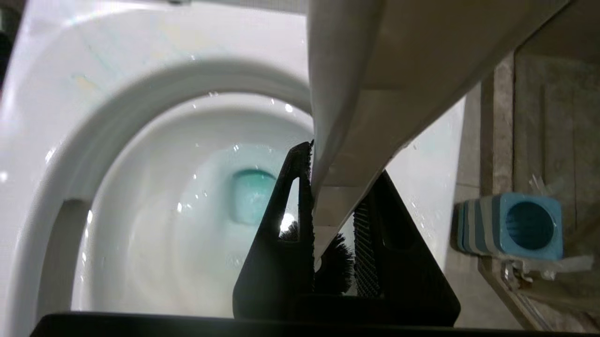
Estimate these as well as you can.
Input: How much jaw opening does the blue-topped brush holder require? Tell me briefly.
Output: Just about 99 mm.
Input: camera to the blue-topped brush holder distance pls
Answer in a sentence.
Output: The depth is 488 mm.
